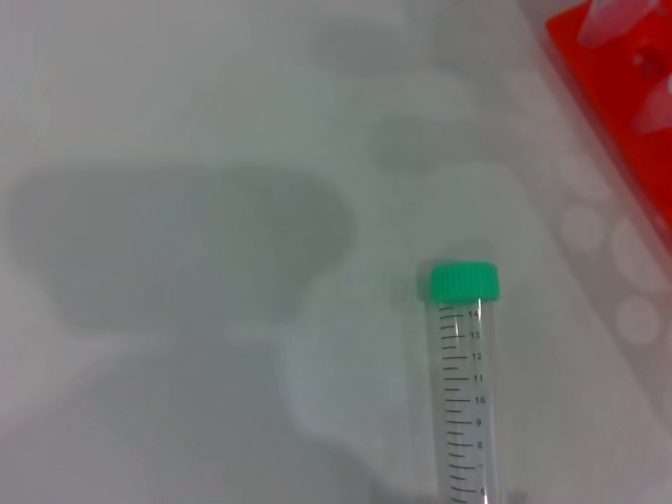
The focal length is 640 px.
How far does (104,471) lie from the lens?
0.180 m

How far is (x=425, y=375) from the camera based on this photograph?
0.202m

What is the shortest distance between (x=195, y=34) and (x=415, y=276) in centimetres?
10.7

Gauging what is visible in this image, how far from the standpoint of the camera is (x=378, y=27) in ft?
0.732

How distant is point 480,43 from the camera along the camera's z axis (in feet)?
0.751

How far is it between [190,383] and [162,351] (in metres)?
0.013

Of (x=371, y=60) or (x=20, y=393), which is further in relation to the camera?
(x=371, y=60)

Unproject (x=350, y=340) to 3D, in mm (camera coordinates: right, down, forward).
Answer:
(7, 27, 200)

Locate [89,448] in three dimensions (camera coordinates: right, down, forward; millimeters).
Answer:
(-67, 54, 181)

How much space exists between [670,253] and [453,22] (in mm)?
111

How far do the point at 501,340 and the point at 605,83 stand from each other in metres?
0.095

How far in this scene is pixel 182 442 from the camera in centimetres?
18.5

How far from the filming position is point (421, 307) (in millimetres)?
206

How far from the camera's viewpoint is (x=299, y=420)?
7.57 inches

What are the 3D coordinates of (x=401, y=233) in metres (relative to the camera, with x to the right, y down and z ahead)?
(0.024, -0.007, 0.210)

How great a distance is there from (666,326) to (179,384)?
163 millimetres

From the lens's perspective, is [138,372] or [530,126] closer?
[138,372]

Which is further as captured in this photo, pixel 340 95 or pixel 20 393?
pixel 340 95

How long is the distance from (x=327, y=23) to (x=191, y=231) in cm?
8.6

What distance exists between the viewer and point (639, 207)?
22.7 centimetres

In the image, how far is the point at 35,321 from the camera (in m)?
0.185
